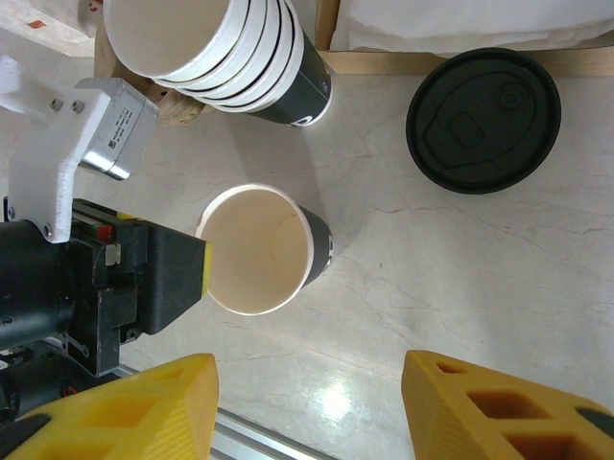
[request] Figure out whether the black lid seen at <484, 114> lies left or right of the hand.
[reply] right
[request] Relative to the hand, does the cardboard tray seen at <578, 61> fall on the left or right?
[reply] right
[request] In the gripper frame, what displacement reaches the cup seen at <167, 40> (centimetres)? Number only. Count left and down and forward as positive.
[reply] (7.2, -7.6, 14.9)
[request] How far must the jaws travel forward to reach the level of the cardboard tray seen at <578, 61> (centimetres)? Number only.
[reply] 20.0
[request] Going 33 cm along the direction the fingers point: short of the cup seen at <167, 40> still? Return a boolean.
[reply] False
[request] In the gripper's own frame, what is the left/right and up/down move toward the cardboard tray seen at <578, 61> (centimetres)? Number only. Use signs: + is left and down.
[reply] (-17.7, -6.4)
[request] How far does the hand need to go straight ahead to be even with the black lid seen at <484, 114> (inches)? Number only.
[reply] 6.4
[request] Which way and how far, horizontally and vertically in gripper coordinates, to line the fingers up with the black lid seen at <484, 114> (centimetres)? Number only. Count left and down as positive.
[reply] (-10.6, -3.6)
